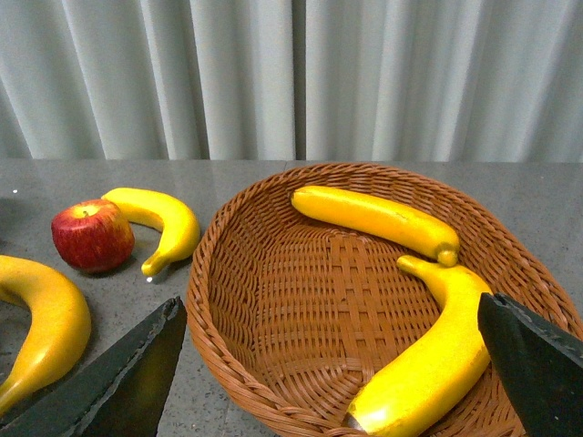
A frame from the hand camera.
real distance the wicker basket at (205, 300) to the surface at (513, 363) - 193 millimetres
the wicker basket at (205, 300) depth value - 244 millimetres
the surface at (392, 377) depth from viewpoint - 212 millimetres
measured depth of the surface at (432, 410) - 199 millimetres
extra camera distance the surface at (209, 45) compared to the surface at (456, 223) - 207 millimetres
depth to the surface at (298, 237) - 405 millimetres
